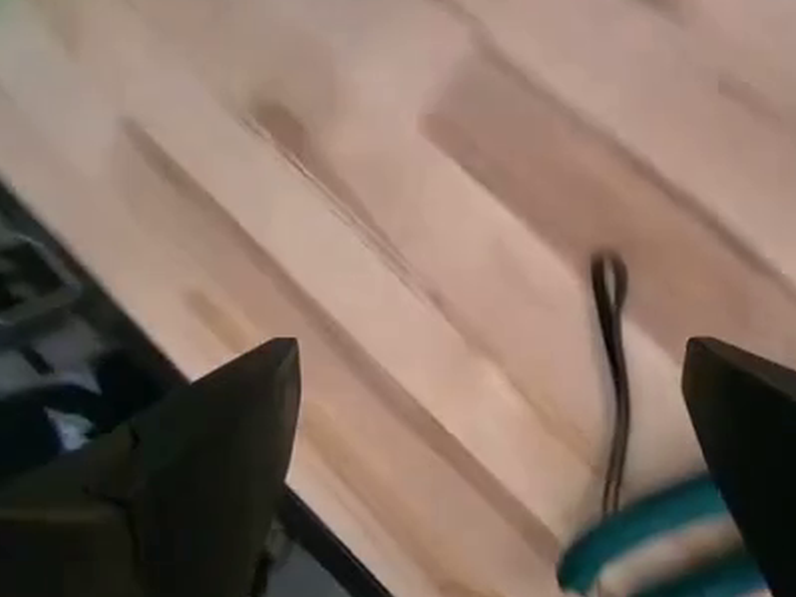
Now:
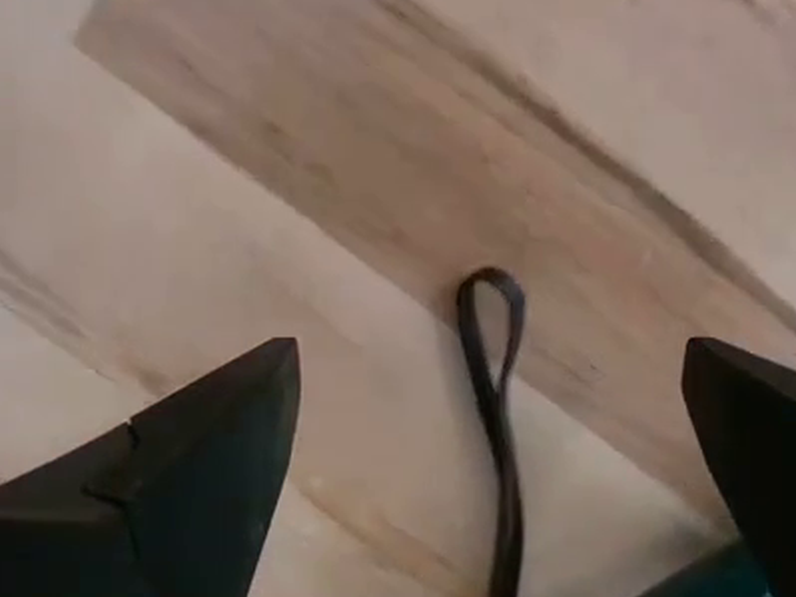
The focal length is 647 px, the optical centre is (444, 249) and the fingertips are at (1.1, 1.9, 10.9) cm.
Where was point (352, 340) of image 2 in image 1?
[536, 289]
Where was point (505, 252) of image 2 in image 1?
[624, 237]
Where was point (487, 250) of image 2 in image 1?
[610, 240]
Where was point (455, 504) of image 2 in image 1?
[592, 399]
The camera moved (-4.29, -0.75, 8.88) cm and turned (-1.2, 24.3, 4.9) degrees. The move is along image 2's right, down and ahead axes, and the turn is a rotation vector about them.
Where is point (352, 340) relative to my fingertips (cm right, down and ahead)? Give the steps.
Same point in image 1: (536, 289)
Lens distortion: small
Corrected for the turn = (536, 289) rotated by (1.2, -24.3, -4.9) degrees = (259, 280)
Parallax in x = 259 − 352 = -93 px
Pixels from centre = 259 − 444 = -185 px
Depth = (focal length × move right − pixels from centre × move ahead) ÷ parallax = (647 × (-4.29) − (-185) × 8.88) ÷ (-93) = (-2775.63 − (-1642.8)) ÷ (-93) = -1132.83 ÷ (-93) = 12.2 cm
Right of the camera = (x − centre x) × depth ÷ focal length = (352 − 444) × 12.2 ÷ 647 = -1.7 cm
Down from the camera = (y − centre y) × depth ÷ focal length = (340 − 249) × 12.2 ÷ 647 = 1.7 cm
From the fingertips = (right, down, depth) − fingertips = (-1.7, 1.7, 12.2) − (1.1, 1.9, 10.9) = (-2.8, -0.2, 1.3) cm
Between the fingers? maybe
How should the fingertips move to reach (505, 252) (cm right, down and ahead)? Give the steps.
Same point in image 1: (624, 237)
Lens distortion: small
Corrected for the turn = (624, 237) rotated by (1.2, -24.3, -4.9) degrees = (343, 220)
Parallax in x = 343 − 505 = -162 px
Pixels from centre = 343 − 444 = -101 px
Depth = (focal length × move right − pixels from centre × move ahead) ÷ parallax = (647 × (-4.29) − (-101) × 8.88) ÷ (-162) = (-2775.63 − (-896.88)) ÷ (-162) = -1878.75 ÷ (-162) = 11.6 cm
Right of the camera = (x − centre x) × depth ÷ focal length = (505 − 444) × 11.6 ÷ 647 = 1.1 cm
Down from the camera = (y − centre y) × depth ÷ focal length = (252 − 249) × 11.6 ÷ 647 = 0.1 cm
From the fingertips = (right, down, depth) − fingertips = (1.1, 0.1, 11.6) − (1.1, 1.9, 10.9) = (0.0, -1.8, 0.7) cm
Between the fingers? maybe
